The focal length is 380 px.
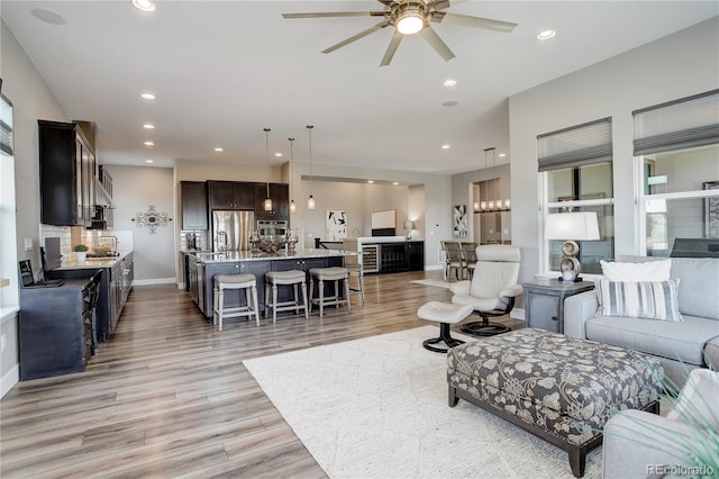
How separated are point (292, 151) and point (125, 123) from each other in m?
3.06

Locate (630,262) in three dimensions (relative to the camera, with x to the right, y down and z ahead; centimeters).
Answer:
(238, 20, 334)

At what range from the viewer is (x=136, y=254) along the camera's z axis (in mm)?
9055

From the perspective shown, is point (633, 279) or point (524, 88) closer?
point (633, 279)

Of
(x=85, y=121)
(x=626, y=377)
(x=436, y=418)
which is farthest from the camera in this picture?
(x=85, y=121)

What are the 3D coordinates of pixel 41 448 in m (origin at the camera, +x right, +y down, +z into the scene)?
(-1.80, 1.18, 2.15)

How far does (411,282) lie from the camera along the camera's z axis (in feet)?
28.7

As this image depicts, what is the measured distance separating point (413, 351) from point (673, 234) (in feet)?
8.86

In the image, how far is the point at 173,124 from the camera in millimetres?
5773

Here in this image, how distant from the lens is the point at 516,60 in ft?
12.7

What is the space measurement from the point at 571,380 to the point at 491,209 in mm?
9540

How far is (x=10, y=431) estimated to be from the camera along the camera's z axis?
2334mm

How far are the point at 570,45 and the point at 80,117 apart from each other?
620 centimetres

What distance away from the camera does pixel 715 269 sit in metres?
2.95

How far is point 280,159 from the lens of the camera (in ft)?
28.6

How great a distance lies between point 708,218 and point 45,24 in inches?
230

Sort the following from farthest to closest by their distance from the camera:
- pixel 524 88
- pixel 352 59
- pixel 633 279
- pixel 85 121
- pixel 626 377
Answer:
pixel 85 121 → pixel 524 88 → pixel 352 59 → pixel 633 279 → pixel 626 377

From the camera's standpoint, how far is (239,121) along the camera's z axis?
19.0ft

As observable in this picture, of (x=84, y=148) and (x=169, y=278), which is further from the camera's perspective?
(x=169, y=278)

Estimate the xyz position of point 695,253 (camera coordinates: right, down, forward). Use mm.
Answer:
(3035, 127, 3436)

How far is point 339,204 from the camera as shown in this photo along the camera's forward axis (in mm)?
13781

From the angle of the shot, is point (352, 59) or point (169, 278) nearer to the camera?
point (352, 59)

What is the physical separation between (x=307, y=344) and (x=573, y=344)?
2565 millimetres
